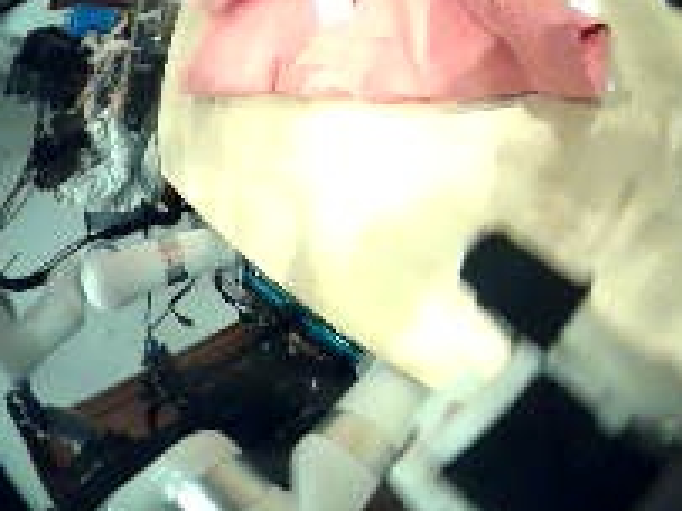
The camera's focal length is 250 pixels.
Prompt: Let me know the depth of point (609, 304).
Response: 14.2cm.

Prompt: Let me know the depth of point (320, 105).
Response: 26.5cm.

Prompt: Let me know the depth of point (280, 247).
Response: 38.2cm.

